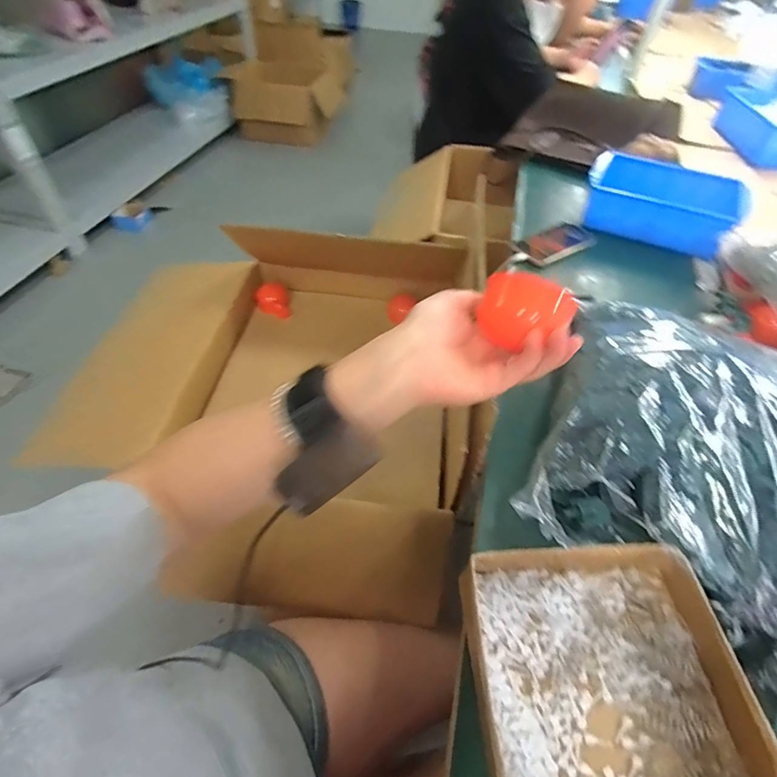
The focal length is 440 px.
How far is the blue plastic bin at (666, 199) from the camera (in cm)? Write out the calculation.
Edge pixels: (588, 178), (745, 218)
Actual size ≈ 29.9 cm
Size in the image = √((745 − 588)² + (218 − 178)²) = 162 px
Depth = focal length × actual size / size in the image = 440 × 29.9 / 162 = 81.2 cm
